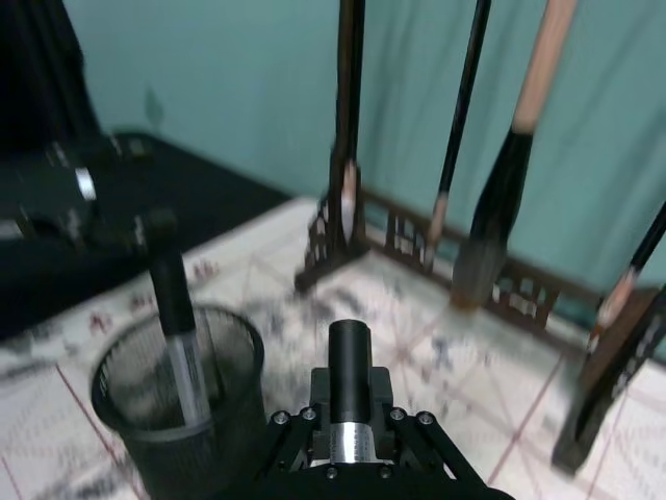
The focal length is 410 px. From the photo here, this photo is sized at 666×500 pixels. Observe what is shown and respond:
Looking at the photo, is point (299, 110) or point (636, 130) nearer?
point (636, 130)

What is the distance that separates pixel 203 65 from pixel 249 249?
1.146 ft

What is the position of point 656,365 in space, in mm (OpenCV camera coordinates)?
(228, 81, 284)

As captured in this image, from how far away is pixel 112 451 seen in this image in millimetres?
235

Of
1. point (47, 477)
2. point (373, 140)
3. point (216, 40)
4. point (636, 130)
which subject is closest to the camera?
point (47, 477)

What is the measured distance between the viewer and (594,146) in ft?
1.04

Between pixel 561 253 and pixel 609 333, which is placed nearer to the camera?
pixel 609 333

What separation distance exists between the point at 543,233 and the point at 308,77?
0.996ft

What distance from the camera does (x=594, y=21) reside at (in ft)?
0.92

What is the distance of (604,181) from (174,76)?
1.957 ft

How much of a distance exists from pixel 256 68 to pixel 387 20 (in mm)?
202

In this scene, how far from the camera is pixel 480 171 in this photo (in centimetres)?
39.0

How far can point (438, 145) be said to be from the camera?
408 mm

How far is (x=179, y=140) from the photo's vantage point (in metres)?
0.71

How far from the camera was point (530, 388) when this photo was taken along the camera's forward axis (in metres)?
0.27

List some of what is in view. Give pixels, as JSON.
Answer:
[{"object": "water-based marker", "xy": [351, 365]}]

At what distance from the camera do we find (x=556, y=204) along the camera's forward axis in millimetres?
359

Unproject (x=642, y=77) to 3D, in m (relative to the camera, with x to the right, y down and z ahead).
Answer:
(0.214, -0.118, 0.279)
